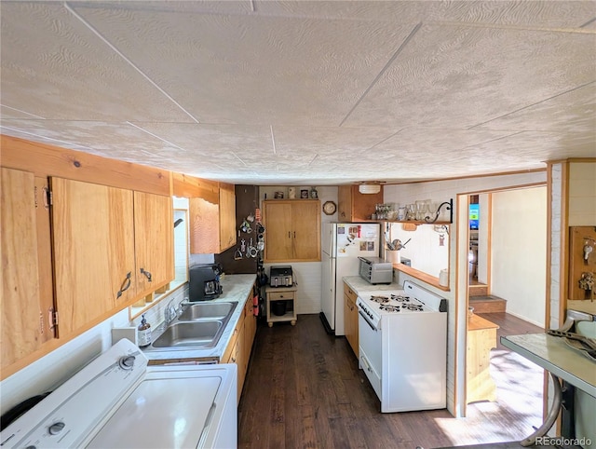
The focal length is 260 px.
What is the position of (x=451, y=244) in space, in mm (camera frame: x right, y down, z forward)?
(1504, 197, 2543)

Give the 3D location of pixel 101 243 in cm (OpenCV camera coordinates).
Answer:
(-87, 8, 115)

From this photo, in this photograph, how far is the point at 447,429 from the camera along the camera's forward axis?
2297 millimetres

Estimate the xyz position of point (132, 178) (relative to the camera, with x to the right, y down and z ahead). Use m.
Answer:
(-0.93, -0.26, 1.46)

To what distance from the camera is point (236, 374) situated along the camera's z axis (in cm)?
166

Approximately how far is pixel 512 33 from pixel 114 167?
5.11 ft

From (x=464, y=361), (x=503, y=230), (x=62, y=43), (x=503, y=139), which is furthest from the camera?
(x=503, y=230)

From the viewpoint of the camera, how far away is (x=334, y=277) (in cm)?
400

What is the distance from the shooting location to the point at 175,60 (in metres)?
0.48

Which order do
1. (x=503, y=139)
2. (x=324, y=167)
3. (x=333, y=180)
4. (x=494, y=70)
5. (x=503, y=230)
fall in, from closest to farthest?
(x=494, y=70), (x=503, y=139), (x=324, y=167), (x=333, y=180), (x=503, y=230)

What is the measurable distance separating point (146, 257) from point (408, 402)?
8.81 feet

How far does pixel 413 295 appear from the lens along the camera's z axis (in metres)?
3.09

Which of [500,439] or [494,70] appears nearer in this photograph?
[494,70]

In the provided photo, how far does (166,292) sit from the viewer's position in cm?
245

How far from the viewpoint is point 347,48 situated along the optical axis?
1.48 feet

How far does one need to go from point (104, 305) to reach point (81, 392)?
1.49 ft

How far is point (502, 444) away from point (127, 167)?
2586 millimetres

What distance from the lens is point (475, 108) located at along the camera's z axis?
729mm

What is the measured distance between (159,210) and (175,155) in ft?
1.65

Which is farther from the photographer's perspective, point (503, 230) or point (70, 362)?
point (503, 230)

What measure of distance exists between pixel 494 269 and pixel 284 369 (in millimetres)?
4532

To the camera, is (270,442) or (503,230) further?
(503,230)

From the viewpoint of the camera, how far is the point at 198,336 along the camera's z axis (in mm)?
2402
